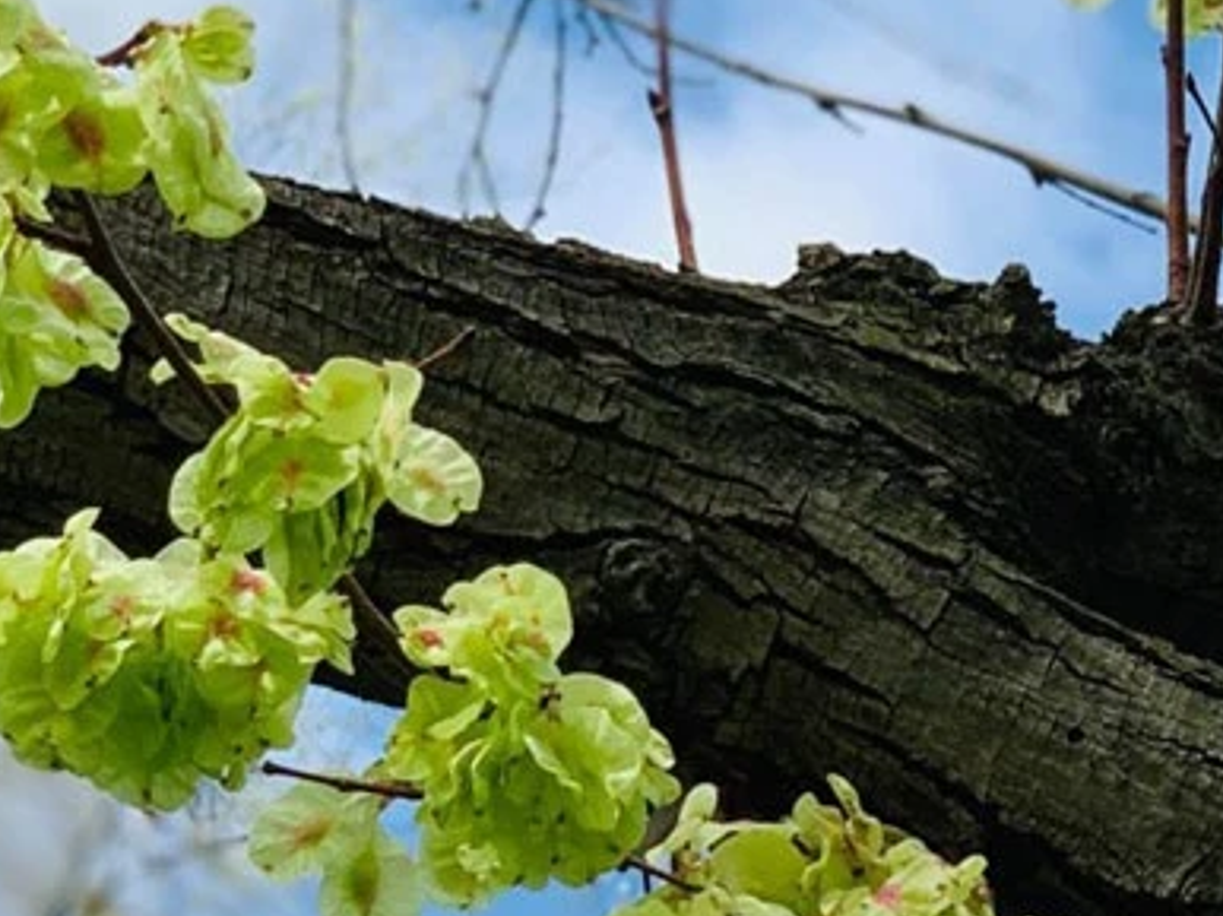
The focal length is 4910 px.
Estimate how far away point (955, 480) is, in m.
0.616
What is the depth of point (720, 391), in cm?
61.0
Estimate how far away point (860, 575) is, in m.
0.596
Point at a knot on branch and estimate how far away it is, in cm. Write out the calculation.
Position in the image: (939, 305)
Opposite edges: (800, 264), (1072, 347)
Apparent size = sqrt((1072 - 800)^2 + (347 - 264)^2) = 284 px
Real size: about 3.7 cm
Distance from the camera = focal length * real size / apparent size = 4910 * 3.7 / 284 = 64.0 cm
